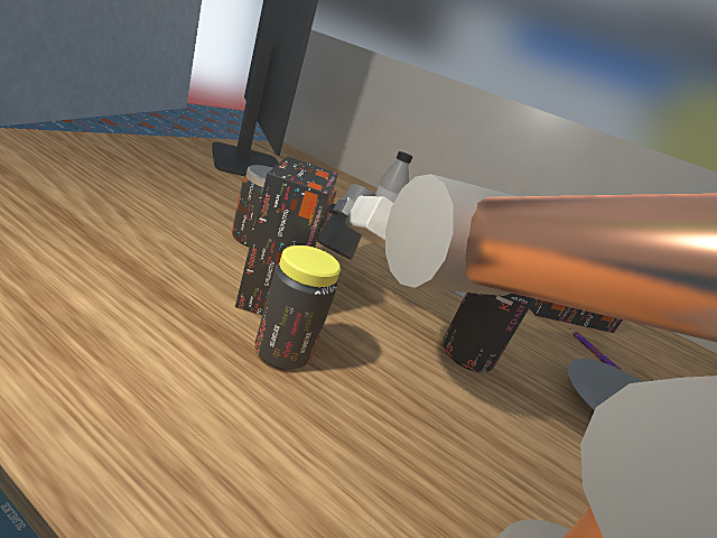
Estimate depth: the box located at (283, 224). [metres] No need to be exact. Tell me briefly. Around 0.46 m.
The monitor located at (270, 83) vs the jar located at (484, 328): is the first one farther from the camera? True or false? true
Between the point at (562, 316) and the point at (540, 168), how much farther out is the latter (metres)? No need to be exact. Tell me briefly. Close to 0.24 m.
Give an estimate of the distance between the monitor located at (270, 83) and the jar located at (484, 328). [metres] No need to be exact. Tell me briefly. Roughly 0.69 m in a straight line.
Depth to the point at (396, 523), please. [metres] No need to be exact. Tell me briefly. Estimated at 0.33 m.
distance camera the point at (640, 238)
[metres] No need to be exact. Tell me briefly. It's roughly 0.23 m from the lens.
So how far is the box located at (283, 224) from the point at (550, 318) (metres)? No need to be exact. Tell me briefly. They're about 0.59 m apart.
